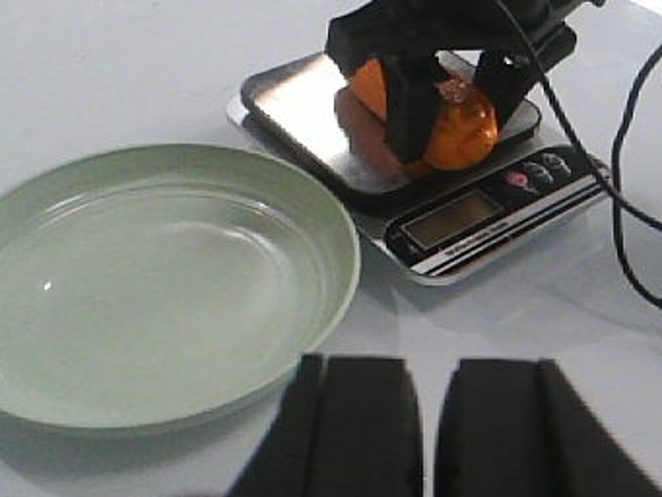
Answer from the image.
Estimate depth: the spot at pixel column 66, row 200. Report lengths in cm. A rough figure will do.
Its depth is about 52 cm.
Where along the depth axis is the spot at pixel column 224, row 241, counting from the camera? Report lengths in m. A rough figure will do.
0.51 m.
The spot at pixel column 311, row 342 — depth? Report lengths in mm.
Estimated at 430 mm.
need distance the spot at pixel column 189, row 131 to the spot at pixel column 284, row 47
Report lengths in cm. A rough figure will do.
Around 12 cm, point to point.
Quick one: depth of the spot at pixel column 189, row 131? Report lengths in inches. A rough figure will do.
The spot at pixel column 189, row 131 sits about 24 in away.
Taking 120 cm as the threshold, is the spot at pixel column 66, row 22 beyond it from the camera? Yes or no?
no
